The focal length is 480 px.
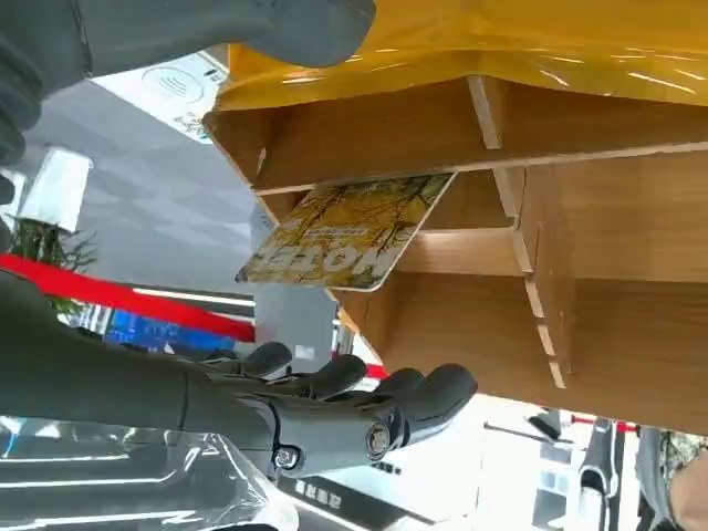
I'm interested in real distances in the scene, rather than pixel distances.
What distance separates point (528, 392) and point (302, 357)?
1010 millimetres

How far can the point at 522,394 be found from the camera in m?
0.23

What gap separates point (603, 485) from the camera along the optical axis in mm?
1711

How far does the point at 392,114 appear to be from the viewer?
163 mm

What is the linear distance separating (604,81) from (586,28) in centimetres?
1.2

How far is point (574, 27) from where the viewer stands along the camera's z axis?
0.351 feet

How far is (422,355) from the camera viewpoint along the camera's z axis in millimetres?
264

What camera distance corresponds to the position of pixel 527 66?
0.12 m

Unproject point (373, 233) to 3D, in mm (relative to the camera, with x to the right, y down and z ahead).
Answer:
(5, -9, 136)

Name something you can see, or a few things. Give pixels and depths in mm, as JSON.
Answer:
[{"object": "card", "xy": [345, 232], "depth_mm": 143}]

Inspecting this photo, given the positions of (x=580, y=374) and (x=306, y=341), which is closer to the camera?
(x=580, y=374)

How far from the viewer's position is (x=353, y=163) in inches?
6.42

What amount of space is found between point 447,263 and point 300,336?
0.98 metres

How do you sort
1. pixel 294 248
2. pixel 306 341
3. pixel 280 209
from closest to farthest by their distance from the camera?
pixel 294 248, pixel 280 209, pixel 306 341

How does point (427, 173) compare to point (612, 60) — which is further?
point (427, 173)

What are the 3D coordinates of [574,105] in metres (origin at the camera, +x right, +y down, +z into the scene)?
(0.057, -0.041, 0.127)

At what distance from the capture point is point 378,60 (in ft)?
0.43

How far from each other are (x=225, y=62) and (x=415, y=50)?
10.9 centimetres
